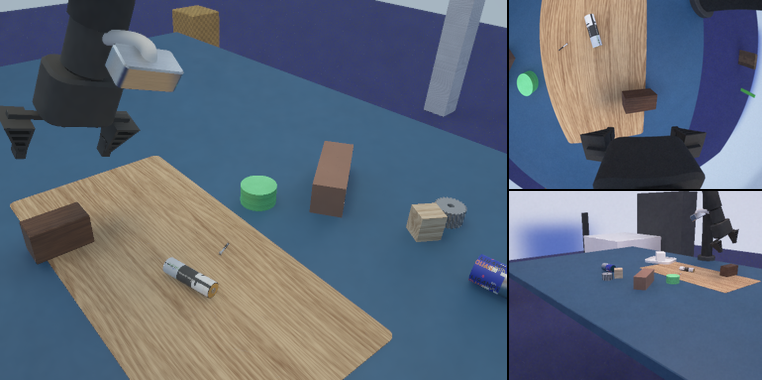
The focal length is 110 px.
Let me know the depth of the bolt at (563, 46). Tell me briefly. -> 0.163 meters or so.
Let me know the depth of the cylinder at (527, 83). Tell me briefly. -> 0.143 meters or so.
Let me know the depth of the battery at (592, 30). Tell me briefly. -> 0.158 meters or so.
